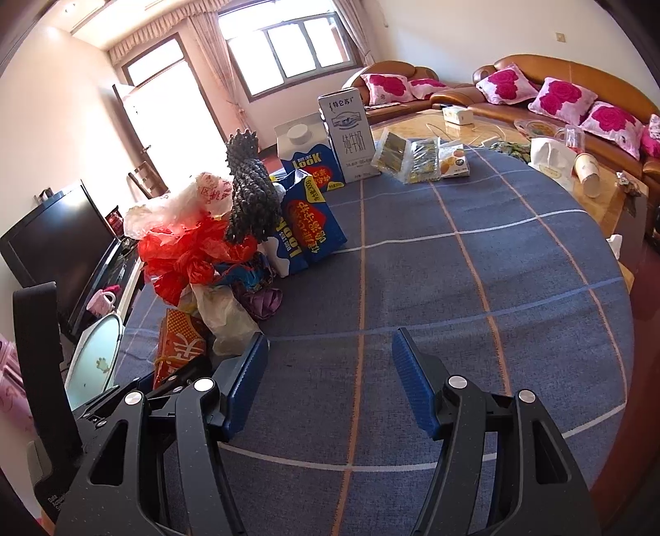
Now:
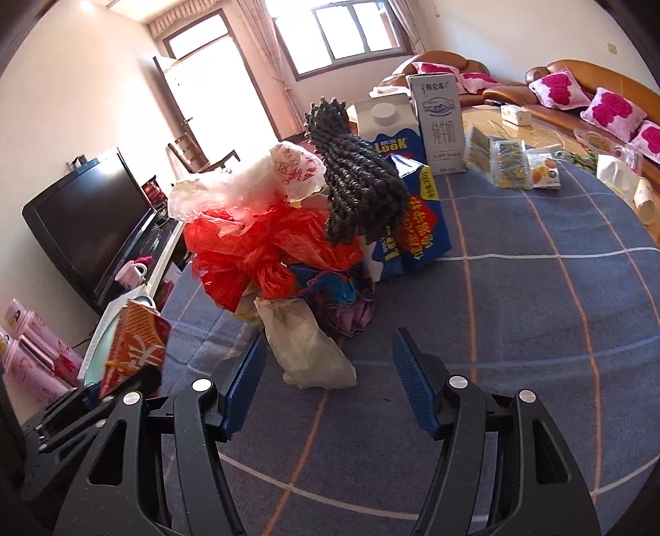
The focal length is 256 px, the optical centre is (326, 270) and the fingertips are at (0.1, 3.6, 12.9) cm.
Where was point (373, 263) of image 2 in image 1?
[278, 259]
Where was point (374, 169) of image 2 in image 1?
[252, 185]
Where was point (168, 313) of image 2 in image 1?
[130, 324]
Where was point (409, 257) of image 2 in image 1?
[308, 252]
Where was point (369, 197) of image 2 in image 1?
[246, 207]
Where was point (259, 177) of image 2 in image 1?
[187, 200]
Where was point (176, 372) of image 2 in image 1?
[137, 368]
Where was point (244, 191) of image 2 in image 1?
[177, 212]
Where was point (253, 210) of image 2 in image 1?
[186, 226]
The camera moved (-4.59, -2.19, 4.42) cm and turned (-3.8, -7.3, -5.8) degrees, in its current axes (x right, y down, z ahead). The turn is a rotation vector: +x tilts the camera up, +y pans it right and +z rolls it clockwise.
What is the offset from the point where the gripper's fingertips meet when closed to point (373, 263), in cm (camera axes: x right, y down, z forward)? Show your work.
Same point in image 1: (278, 259)
Lens distortion: small
Without the rotation = (278, 259) rotated by (3.8, 7.3, 5.8) degrees = (313, 239)
Parallax in x = 313 - 373 = -60 px
Pixels from centre = 313 - 326 = -13 px
Depth = (focal length · move right - pixels from centre · move ahead) / parallax = (256 · (-4.59) - (-13) · 4.42) / (-60) = (-1175.04 - (-57.46)) / (-60) = -1117.58 / (-60) = 18.6 cm
Right of the camera = (x - centre x) · depth / focal length = (373 - 326) · 18.6 / 256 = 3.4 cm
Down from the camera = (y - centre y) · depth / focal length = (263 - 270) · 18.6 / 256 = -0.5 cm
Offset = (right, down, depth) - fingertips = (3.4, -0.5, 18.6) - (0.1, 3.6, 12.9) = (3.3, -4.1, 5.7) cm
Is that point where the fingertips would close? no
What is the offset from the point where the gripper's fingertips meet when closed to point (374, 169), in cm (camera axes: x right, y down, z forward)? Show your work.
Same point in image 1: (252, 185)
Lens distortion: too large to triangulate
Depth ≈ 11.6 cm
Right of the camera ≈ 2.3 cm
Down from the camera ≈ -4.9 cm
Offset = (right, down, depth) - fingertips = (2.3, -4.9, 11.6) - (0.1, 3.6, 12.9) = (2.2, -8.5, -1.3) cm
Is that point where the fingertips would close? no
